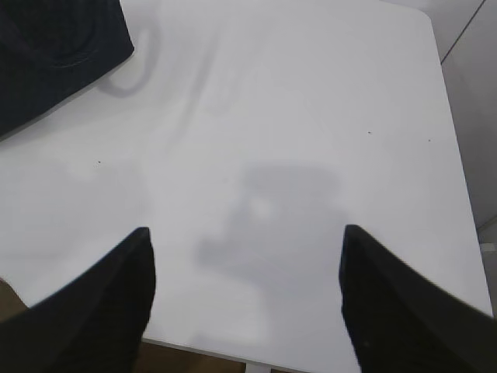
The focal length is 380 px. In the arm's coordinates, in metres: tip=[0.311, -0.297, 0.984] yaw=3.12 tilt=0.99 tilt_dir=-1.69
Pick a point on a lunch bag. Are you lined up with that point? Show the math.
Lunch bag: at (54, 54)
Going straight down, the gripper lands at: (197, 349)
Error right in the picture ≈ -0.149 m
Error up in the picture ≈ 0.237 m
Picture right, in the arm's axes = (cos(yaw), sin(yaw)) = (cos(3.12), sin(3.12)) = (-1.000, 0.022)
Picture up, in the arm's axes = (-sin(yaw), cos(yaw)) = (-0.022, -1.000)
Move = error right × picture right + error up × picture up = -0.149 × (-1.000, 0.022) + 0.237 × (-0.022, -1.000) = (0.144, -0.240) m
New position = tip + move = (0.311, -0.297) + (0.144, -0.240) = (0.455, -0.537) m
Length of the move = √(0.144² + (-0.240)²) = 0.280 m
Lined up (within 0.02 m)? 0.280 ≥ 0.02, so no
